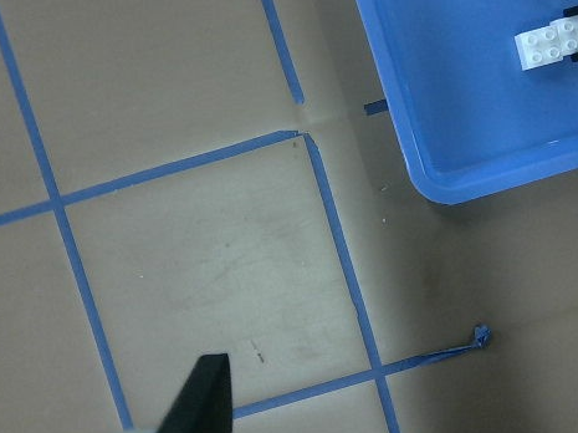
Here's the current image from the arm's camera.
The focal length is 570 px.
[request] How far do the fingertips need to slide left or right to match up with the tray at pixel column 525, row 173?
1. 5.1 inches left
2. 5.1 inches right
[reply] 2.
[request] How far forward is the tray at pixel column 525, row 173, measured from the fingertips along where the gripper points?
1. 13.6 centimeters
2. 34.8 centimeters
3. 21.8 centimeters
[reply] 2.
